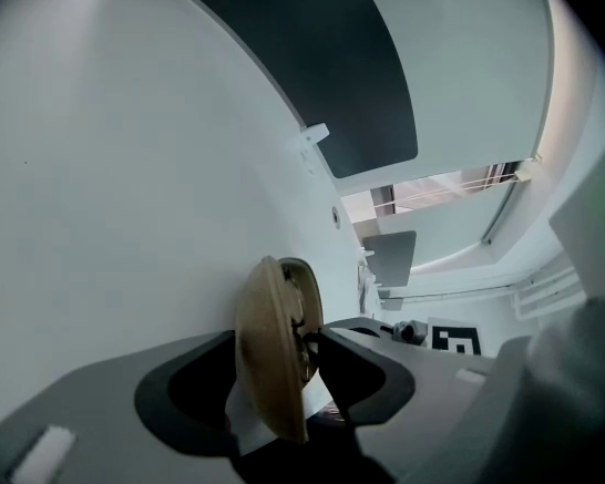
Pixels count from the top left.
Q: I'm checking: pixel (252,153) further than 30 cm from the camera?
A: No.
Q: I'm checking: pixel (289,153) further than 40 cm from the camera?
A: No.
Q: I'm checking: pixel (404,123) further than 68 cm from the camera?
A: No.
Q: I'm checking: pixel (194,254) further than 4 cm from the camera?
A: Yes.
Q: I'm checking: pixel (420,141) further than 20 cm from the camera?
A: Yes.
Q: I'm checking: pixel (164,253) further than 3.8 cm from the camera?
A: Yes.
